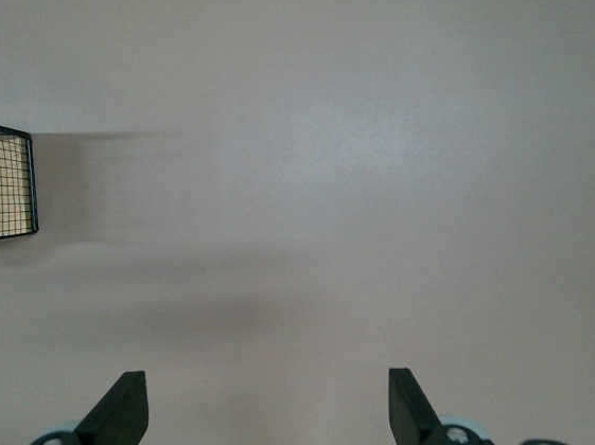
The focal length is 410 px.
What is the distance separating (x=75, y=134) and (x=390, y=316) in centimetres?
58.1

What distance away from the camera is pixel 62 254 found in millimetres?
658

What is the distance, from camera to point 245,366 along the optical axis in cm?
67.4

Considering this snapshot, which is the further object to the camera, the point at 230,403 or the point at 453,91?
the point at 230,403

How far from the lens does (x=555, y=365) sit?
675mm

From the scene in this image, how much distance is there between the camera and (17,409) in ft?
2.228

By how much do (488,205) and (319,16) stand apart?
39.6 cm

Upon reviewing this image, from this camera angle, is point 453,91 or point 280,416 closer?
point 453,91

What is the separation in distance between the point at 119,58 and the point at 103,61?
2.6 cm

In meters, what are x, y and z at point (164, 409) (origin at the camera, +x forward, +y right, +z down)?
(0.680, -0.222, 0.314)

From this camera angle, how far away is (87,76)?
635 mm

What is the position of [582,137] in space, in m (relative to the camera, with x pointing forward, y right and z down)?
(0.644, 0.449, -0.134)

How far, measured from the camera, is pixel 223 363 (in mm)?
674

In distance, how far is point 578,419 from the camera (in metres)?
0.683

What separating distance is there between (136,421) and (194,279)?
536 millimetres

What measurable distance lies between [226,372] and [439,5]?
0.672 meters

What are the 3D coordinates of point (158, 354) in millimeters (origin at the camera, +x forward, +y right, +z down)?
(672, -229, 218)

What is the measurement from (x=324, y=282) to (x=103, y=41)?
20.10 inches

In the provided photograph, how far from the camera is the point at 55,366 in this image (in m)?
0.673

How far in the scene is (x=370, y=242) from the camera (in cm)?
65.8
